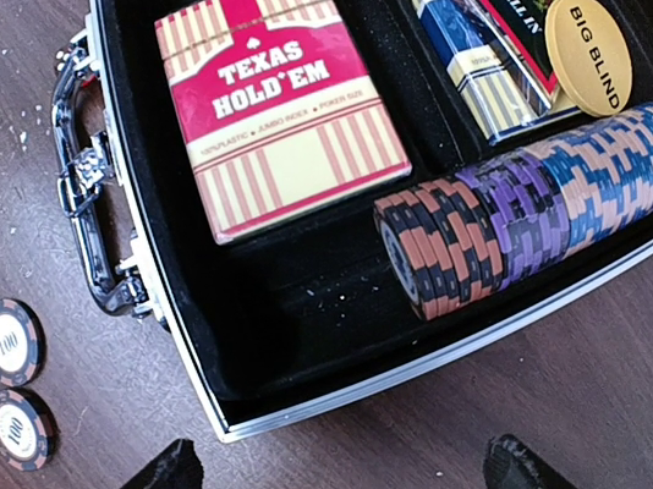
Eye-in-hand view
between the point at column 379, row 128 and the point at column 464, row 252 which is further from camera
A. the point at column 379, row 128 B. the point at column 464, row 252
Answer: A
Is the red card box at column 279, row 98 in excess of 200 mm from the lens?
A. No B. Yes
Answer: A
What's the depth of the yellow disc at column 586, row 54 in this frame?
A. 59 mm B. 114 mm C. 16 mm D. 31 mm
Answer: B
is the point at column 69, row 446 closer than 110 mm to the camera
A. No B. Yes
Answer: A
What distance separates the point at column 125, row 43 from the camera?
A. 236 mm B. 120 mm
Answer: B
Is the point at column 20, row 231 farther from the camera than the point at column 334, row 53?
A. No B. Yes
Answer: B
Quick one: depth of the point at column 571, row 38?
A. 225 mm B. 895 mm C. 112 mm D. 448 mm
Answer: C
